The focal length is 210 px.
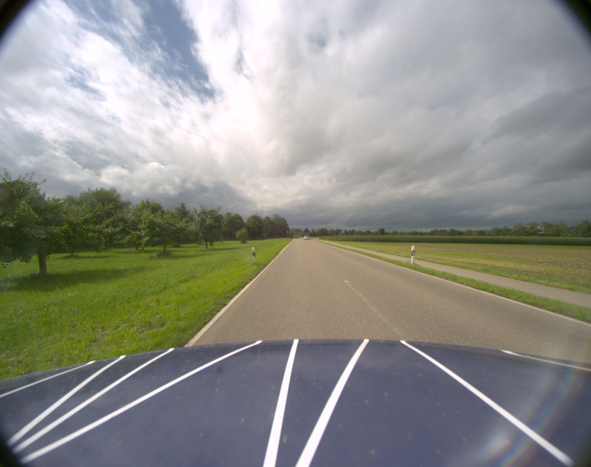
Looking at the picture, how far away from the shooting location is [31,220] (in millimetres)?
9440

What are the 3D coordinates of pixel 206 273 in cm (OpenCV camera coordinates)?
(-428, 180, 983)

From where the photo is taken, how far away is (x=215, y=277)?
894 cm

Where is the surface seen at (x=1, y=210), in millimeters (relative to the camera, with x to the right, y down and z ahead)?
(-13423, -1160, 9420)

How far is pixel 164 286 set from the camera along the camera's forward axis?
24.3 feet

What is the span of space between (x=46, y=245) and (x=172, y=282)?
6333mm

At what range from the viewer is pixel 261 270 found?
9.72 m

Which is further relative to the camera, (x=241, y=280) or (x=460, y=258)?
(x=460, y=258)

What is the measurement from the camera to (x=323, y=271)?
9.23 meters

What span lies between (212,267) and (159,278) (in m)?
3.08

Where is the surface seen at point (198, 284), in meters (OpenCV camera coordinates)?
(-3.73, 1.85, 7.86)

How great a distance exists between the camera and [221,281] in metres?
7.87

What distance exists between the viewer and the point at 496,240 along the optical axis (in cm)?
7991

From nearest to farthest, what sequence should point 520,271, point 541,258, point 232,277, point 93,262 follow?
point 232,277, point 520,271, point 93,262, point 541,258

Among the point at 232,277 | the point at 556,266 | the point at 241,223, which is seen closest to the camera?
the point at 232,277

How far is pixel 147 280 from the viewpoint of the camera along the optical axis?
27.9 ft

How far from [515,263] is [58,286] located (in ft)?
108

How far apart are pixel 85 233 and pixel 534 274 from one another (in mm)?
27042

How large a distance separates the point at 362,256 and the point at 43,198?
1799 centimetres

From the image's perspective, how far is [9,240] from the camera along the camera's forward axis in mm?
8436

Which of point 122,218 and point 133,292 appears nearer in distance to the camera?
point 133,292

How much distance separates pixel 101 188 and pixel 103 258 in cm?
3050
